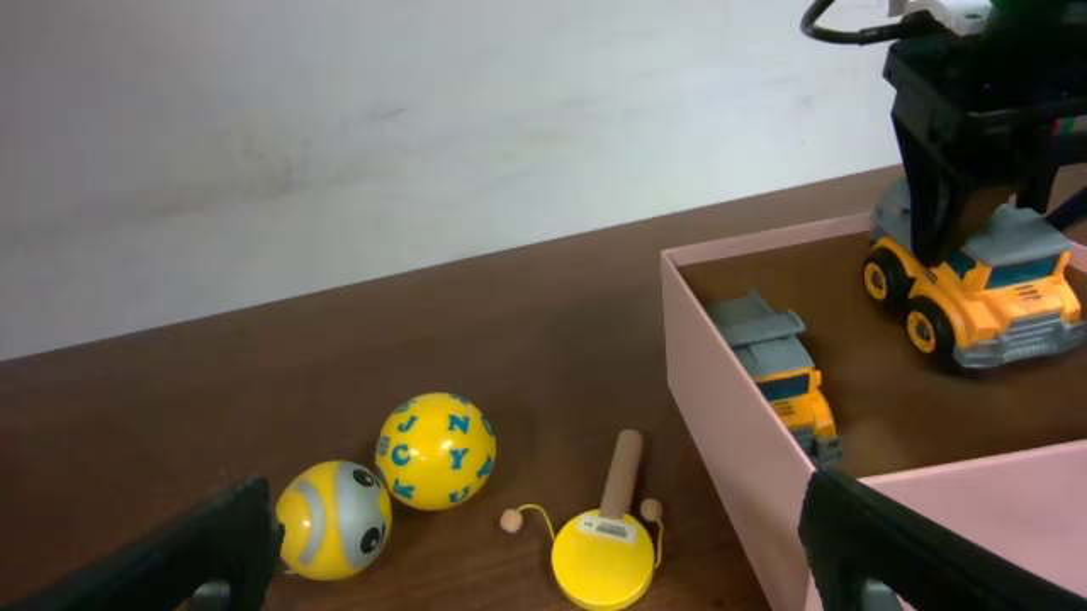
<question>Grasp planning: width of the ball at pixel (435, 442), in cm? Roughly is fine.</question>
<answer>roughly 6 centimetres</answer>
